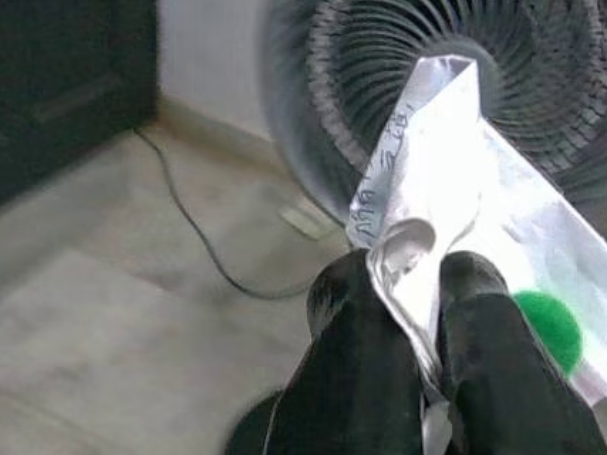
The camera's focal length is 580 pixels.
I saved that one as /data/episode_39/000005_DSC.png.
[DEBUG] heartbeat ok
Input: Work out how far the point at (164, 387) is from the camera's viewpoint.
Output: approximately 92.6 cm
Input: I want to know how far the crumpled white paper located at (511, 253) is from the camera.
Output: approximately 11.1 cm
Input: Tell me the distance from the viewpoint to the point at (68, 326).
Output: approximately 98.5 cm
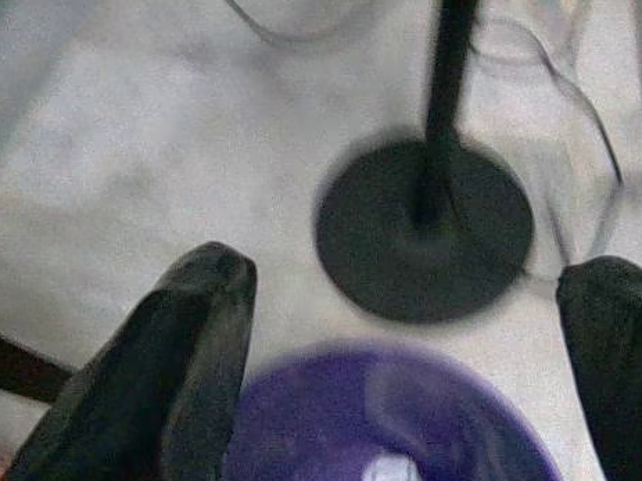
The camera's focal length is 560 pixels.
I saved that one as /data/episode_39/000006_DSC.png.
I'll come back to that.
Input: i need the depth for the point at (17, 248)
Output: approximately 79.4 cm
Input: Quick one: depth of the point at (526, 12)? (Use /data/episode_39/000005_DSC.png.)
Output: approximately 35.1 cm
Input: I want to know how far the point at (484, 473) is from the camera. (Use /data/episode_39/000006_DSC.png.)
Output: approximately 45.5 cm
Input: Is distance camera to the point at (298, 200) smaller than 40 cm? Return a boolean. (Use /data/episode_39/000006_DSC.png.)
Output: false
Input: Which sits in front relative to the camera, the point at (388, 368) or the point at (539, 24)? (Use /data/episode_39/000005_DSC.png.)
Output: the point at (388, 368)
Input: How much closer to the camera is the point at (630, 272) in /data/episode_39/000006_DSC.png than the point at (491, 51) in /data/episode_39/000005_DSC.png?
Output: 27.7 cm
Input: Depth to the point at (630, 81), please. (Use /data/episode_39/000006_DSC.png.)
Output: approximately 81.8 cm
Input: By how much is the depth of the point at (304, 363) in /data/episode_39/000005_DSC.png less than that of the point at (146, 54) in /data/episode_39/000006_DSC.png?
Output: 83.1 cm
